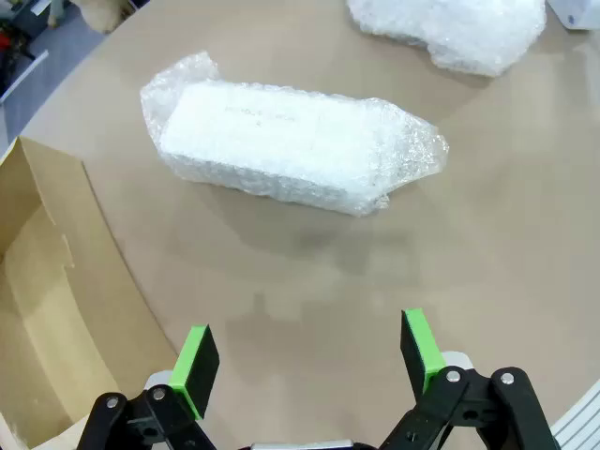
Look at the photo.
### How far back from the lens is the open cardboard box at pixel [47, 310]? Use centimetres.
29 centimetres

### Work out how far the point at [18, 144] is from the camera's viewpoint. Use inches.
8 inches

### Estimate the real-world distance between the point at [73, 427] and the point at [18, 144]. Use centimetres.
23 centimetres

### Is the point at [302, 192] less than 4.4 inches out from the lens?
no

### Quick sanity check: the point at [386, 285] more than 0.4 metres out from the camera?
no

